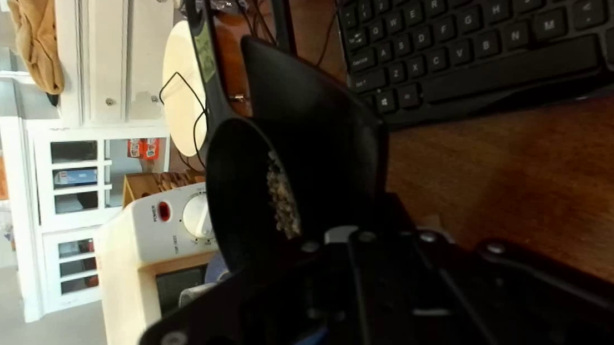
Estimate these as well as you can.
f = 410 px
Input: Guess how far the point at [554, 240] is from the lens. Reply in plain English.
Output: The point at [554, 240] is at a depth of 10.3 inches.
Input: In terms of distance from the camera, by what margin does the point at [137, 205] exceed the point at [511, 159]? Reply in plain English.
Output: The distance from the camera to the point at [137, 205] exceeds that to the point at [511, 159] by 2.1 inches.
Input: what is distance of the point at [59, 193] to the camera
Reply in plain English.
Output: In camera coordinates, the point at [59, 193] has a depth of 73.6 inches.
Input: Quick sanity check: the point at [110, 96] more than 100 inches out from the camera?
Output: Nope
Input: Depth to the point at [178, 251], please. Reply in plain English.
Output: Along the camera's viewing axis, the point at [178, 251] is 13.6 inches out.
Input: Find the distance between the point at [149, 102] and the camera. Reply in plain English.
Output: In this image, the depth of the point at [149, 102] is roughly 72.8 inches.
